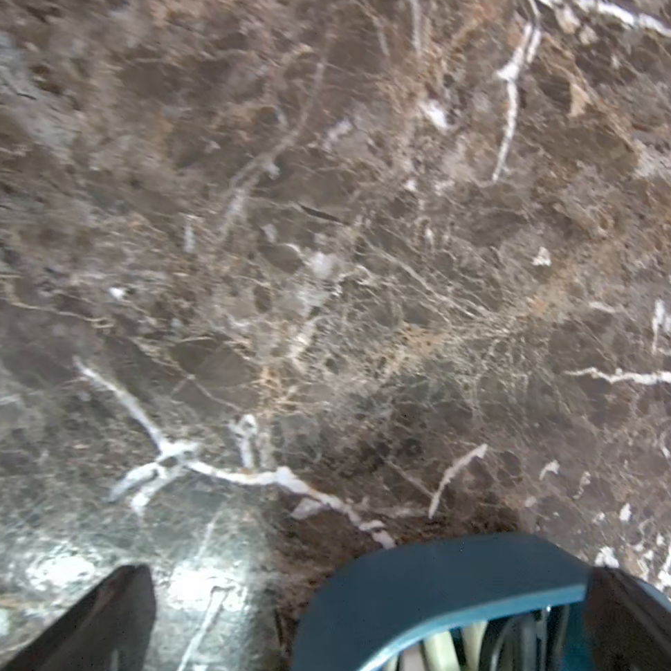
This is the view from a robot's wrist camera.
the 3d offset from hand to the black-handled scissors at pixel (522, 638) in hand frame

Right by 6.9 cm, then down by 11.9 cm, then forward by 6.3 cm.

